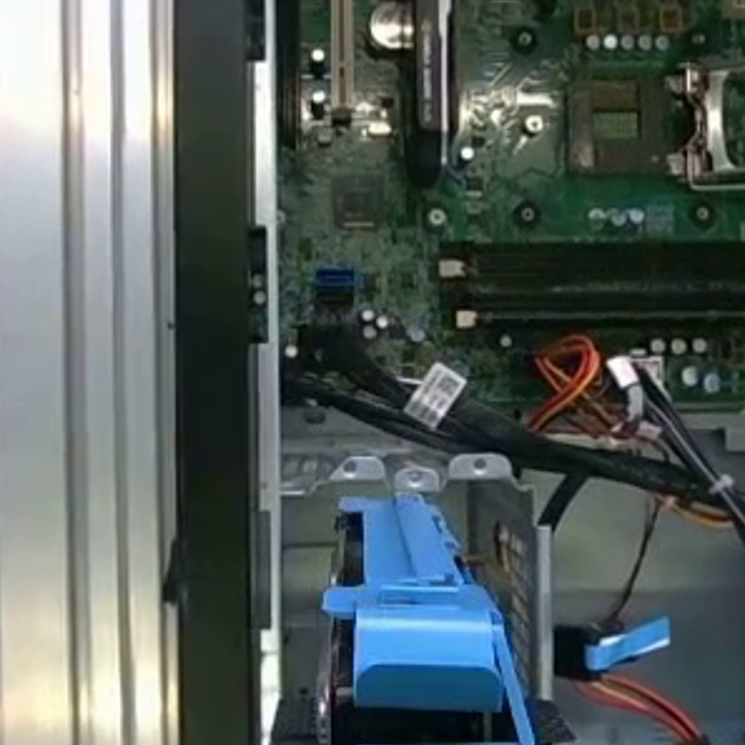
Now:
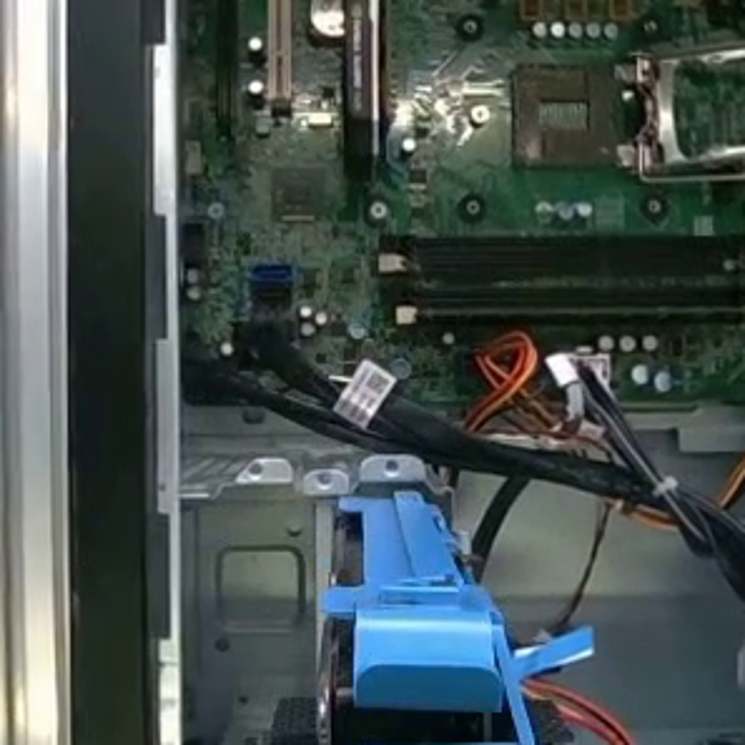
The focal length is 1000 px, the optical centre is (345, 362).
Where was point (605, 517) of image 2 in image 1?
[655, 514]
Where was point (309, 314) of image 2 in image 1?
[371, 318]
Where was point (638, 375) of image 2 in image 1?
[688, 376]
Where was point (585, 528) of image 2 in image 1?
[634, 524]
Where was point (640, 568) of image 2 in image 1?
[679, 564]
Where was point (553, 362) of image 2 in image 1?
[614, 364]
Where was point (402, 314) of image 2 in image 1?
[462, 318]
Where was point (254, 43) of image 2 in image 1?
[317, 55]
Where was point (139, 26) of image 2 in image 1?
[242, 43]
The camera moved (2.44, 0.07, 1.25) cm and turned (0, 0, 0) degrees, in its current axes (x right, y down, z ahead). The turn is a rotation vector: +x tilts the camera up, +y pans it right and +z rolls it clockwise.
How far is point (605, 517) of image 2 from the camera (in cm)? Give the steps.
In image 1: (655, 514)
Lens distortion: small
Corrected for the turn = (655, 514) rotated by (0, 0, 0) degrees = (655, 514)
Shift in x = 655 - 605 = 50 px
Pixels from centre = 655 - 345 = 310 px
Depth = (focal length * move right - pixels from centre * move ahead) / shift = (1000 * 2.44 - 310 * 1.25) / 50 = (2440 - 387.5) / 50 = 2052.5 / 50 = 41.0 cm
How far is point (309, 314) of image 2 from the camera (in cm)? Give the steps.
In image 1: (371, 318)
Lens distortion: small
Corrected for the turn = (371, 318) rotated by (0, 0, 0) degrees = (371, 318)
Shift in x = 371 - 309 = 62 px
Pixels from centre = 371 - 345 = 26 px
Depth = (focal length * move right - pixels from centre * move ahead) / shift = (1000 * 2.44 - 26 * 1.25) / 62 = (2440 - 32.5) / 62 = 2407.5 / 62 = 38.8 cm
